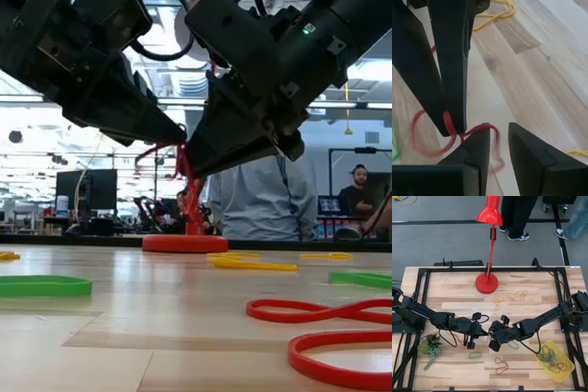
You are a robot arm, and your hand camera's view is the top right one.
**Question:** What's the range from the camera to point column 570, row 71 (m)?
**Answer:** 0.224 m

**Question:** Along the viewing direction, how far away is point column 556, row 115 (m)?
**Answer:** 0.198 m

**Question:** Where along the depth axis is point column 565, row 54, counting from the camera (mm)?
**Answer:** 237 mm

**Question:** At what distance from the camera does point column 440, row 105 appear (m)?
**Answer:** 0.080 m

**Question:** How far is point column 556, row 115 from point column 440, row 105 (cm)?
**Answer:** 15.2 cm

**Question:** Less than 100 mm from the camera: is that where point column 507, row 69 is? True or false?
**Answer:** False

